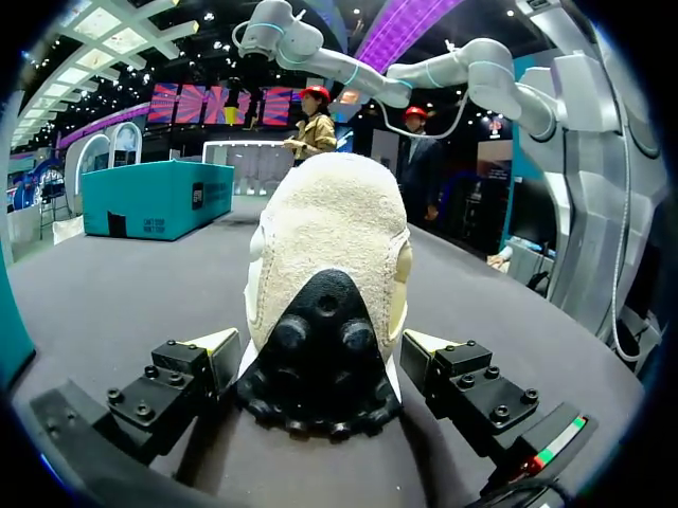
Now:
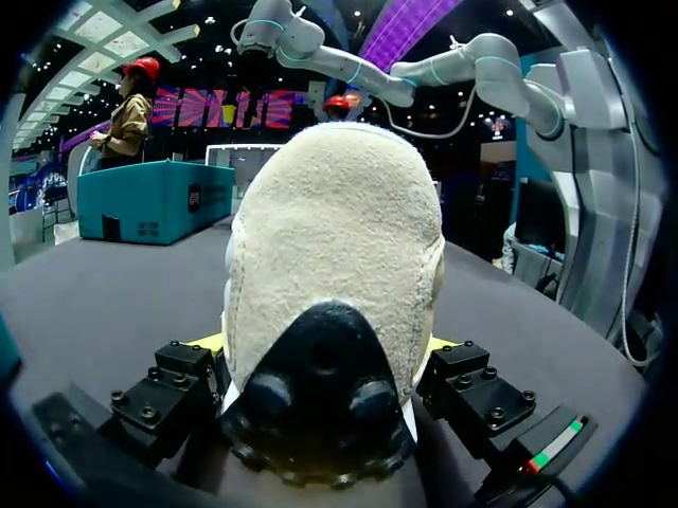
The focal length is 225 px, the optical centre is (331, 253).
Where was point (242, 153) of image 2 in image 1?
[239, 150]
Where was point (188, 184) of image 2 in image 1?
[192, 183]
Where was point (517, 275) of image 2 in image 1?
[510, 272]
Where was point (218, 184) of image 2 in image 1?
[219, 182]
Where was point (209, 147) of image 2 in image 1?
[206, 144]
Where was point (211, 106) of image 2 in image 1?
[208, 102]
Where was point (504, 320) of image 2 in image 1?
[493, 312]
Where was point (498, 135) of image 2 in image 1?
[495, 134]
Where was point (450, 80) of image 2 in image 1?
[445, 83]
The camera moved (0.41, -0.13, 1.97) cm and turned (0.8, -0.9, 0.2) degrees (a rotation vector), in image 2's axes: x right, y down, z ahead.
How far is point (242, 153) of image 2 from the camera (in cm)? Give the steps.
In image 1: (239, 150)
Lens distortion: too large to triangulate
Depth ≈ 472.3 cm
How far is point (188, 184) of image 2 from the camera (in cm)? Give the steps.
In image 1: (192, 183)
Lens distortion: too large to triangulate
Depth ≈ 34.3 cm
